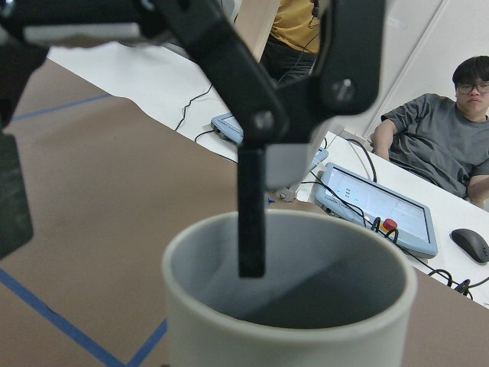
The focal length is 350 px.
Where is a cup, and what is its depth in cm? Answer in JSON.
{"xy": [330, 303], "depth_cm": 14.1}
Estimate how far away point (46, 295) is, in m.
0.347
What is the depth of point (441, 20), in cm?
201.1
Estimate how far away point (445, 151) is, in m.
1.584
